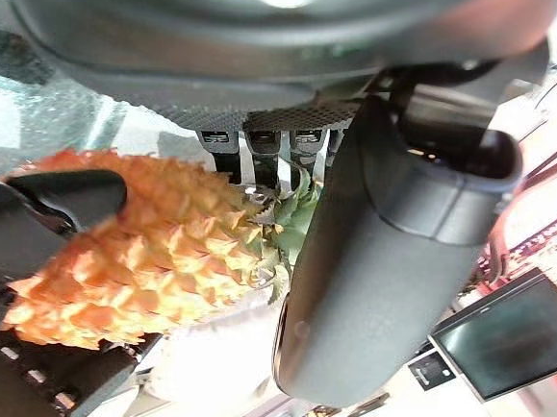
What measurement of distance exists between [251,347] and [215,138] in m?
0.756

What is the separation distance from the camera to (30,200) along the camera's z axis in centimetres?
9.4

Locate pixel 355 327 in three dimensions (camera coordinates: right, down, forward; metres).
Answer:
(0.018, 0.028, 0.068)

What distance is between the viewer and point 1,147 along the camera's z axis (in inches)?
9.59

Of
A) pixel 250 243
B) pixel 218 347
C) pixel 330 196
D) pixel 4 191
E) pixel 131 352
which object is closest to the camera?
pixel 330 196

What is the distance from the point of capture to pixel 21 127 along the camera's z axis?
24.0cm

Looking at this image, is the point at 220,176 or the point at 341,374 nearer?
the point at 341,374

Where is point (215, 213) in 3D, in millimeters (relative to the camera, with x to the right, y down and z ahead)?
(-27, 2, 125)

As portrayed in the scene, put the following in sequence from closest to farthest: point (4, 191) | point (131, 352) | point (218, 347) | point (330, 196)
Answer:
point (330, 196) < point (4, 191) < point (131, 352) < point (218, 347)

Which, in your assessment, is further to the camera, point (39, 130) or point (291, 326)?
point (39, 130)

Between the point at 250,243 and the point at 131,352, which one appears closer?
the point at 250,243

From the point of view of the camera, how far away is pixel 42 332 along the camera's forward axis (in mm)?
120

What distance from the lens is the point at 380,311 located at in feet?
0.210

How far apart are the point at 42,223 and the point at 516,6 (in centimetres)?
12.7

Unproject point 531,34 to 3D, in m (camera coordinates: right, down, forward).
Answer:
(0.039, -0.027, 0.043)

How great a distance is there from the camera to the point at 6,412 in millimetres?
132

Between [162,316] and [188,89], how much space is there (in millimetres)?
100

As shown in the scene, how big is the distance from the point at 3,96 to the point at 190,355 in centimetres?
60.3

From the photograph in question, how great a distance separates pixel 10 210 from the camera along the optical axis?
8.7 cm

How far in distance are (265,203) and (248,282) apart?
0.128ft

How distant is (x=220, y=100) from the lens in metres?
0.061

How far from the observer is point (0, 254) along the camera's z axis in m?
0.088

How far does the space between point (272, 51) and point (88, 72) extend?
3.3 cm
